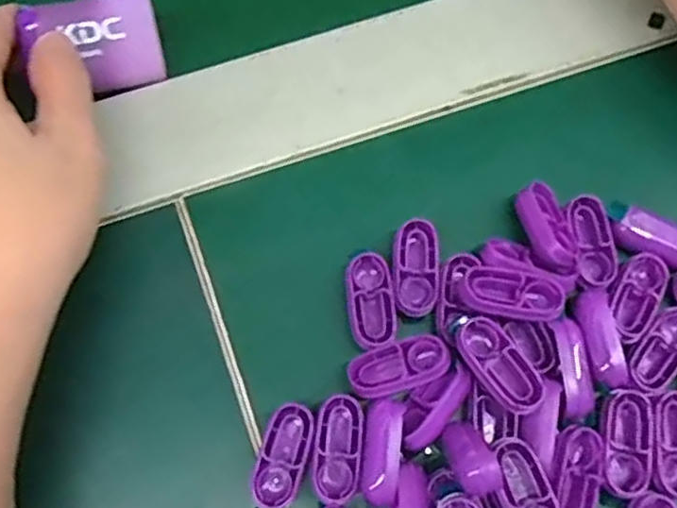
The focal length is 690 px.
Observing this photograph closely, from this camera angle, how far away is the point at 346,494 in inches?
8.67

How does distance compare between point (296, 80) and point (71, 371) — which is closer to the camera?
point (71, 371)

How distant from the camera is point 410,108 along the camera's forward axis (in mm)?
275

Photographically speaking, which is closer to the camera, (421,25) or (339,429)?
(339,429)

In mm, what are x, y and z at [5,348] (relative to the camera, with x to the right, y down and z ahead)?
(-95, 27, 193)

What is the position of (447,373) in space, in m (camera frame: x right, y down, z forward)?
(0.036, 0.039, 0.229)

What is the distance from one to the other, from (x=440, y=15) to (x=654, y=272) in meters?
0.133

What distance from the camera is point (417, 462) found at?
0.222 m

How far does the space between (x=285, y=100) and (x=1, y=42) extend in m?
0.103

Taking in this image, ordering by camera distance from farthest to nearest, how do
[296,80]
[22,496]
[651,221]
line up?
[296,80], [651,221], [22,496]

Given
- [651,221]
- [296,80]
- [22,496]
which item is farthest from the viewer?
[296,80]

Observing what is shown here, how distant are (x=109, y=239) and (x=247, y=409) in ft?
0.255

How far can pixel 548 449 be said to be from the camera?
0.221 m

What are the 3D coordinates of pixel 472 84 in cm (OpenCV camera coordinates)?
(5.4, -6.8, 27.9)

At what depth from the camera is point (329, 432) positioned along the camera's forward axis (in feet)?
0.734

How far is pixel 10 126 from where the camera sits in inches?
8.24

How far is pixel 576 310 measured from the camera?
0.788ft

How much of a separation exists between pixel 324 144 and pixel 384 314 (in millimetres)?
72

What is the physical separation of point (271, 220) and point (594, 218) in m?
0.119

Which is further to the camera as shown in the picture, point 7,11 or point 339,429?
point 7,11

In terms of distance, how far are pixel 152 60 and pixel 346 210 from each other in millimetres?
97

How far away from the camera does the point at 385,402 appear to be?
228mm

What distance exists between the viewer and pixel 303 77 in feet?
0.902
